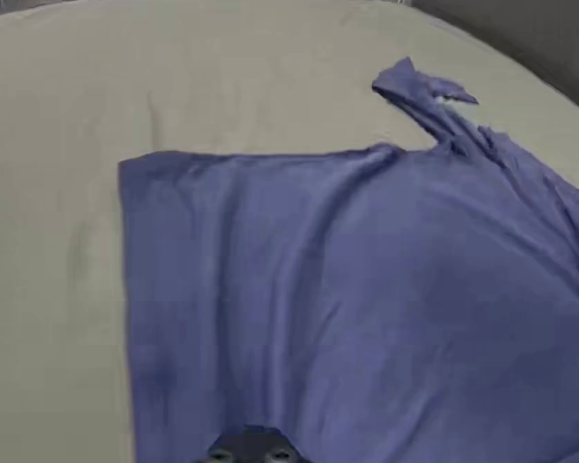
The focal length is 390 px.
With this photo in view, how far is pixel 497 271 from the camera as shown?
1.099 feet

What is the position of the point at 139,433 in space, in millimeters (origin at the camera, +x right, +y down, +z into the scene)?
(-85, 117, 197)

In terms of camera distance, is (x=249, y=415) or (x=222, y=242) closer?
(x=249, y=415)

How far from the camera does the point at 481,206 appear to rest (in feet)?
1.27

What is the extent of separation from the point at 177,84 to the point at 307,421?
0.49 meters

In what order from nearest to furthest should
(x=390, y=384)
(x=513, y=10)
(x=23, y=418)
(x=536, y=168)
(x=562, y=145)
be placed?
(x=23, y=418)
(x=390, y=384)
(x=536, y=168)
(x=562, y=145)
(x=513, y=10)

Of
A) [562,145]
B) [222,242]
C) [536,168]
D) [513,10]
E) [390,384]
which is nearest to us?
[390,384]

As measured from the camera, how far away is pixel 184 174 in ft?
1.20

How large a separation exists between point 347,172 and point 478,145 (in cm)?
22.3

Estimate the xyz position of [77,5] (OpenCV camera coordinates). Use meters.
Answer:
(-0.606, -0.688, 0.938)

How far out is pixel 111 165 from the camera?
374mm

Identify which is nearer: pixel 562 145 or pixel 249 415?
pixel 249 415

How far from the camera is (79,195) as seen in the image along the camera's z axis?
1.102 feet

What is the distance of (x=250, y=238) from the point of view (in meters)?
0.32

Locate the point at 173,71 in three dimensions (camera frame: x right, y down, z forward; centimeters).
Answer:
(-17.7, -25.5, 57.0)

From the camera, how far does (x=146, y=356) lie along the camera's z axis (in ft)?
0.75

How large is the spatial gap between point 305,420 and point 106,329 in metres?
0.14

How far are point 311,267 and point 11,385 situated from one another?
0.765 ft

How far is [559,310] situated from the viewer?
0.31 m

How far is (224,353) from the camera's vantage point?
0.24 meters

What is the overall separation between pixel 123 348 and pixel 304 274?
143mm

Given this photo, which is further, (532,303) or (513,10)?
(513,10)

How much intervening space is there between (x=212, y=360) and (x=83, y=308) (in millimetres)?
103
